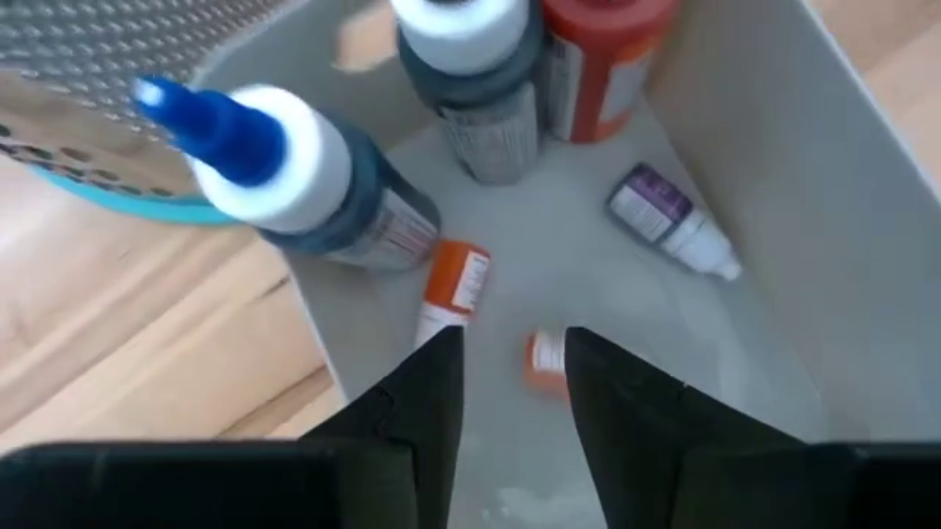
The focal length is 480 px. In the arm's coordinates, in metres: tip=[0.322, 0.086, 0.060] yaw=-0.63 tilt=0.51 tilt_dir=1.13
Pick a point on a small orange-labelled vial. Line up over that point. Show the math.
Small orange-labelled vial: pixel (547, 360)
Going straight down, the gripper lands at: (522, 349)
Error right in the image ~ 0.009 m
Error up in the image ~ -0.004 m
Image right, in the arm's axes = (cos(yaw), sin(yaw)) = (cos(-0.63), sin(-0.63)) = (0.808, -0.589)
Image up, in the arm's axes = (-sin(yaw), cos(yaw)) = (0.589, 0.808)
Move = error right * image right + error up * image up = 0.009 * (0.808, -0.589) + (-0.004) * (0.589, 0.808) = (0.005, -0.009) m
Target = tip + move = (0.322, 0.086) + (0.005, -0.009) = (0.327, 0.077) m
Length of the move = sqrt(0.005**2 + (-0.009)**2) = 0.010 m
Already lined up (within 0.02 m)? 0.010 < 0.02, so yes
